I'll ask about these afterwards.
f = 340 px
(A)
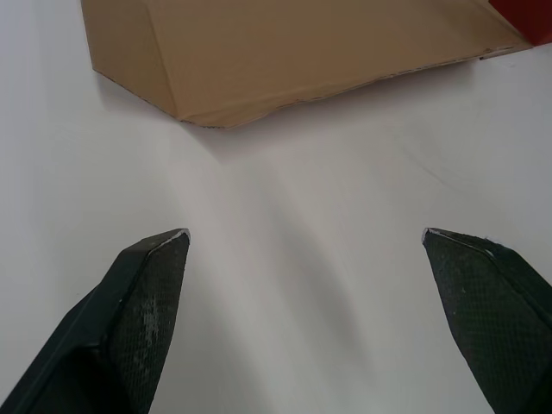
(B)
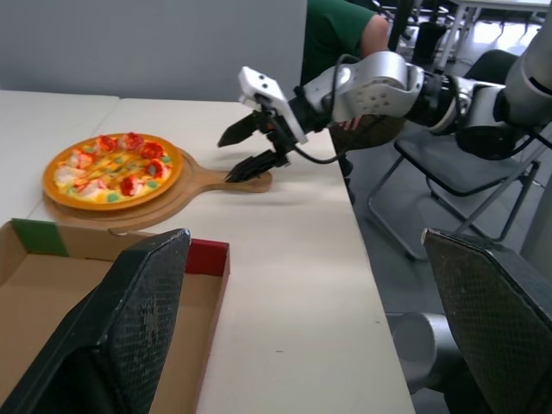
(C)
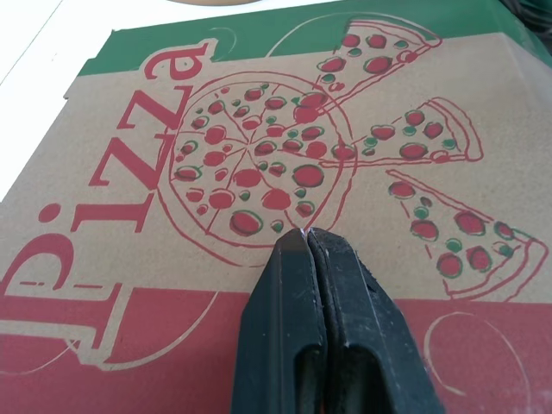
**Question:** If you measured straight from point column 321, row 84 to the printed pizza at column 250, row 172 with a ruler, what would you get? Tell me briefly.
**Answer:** 2.1 inches

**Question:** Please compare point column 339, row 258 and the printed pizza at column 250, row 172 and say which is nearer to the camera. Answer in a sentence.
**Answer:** Point column 339, row 258 is closer.

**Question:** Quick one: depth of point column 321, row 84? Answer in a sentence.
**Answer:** Point column 321, row 84 sits about 5.9 inches away.

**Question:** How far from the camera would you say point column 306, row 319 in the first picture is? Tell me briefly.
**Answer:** Somewhere near 6.1 inches.

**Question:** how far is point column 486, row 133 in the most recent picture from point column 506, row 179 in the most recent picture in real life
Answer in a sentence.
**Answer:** My estimate is 0.8 inches.

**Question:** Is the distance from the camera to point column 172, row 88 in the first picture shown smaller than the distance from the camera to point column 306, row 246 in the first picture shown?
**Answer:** No.

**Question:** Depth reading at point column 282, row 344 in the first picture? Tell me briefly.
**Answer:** Estimated at 5.9 inches.

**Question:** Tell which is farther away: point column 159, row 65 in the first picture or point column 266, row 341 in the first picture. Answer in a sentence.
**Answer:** Point column 159, row 65 in the first picture, it's more distant.

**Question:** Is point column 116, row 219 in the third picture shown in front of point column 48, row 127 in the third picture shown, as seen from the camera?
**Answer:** Yes.

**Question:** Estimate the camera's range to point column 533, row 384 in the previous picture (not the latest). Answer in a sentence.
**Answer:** It's 2.4 inches away.

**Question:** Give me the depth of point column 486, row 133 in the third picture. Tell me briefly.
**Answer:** About 4.7 inches.

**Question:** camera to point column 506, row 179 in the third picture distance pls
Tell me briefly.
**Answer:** Somewhere near 4.2 inches.

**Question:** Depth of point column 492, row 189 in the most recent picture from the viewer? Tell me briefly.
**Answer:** About 4.2 inches from the camera.

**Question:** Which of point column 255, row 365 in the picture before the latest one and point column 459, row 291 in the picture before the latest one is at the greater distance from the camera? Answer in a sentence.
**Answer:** It's point column 255, row 365 in the picture before the latest one.

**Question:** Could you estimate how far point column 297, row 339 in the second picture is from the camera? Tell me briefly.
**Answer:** Roughly 13.0 inches.

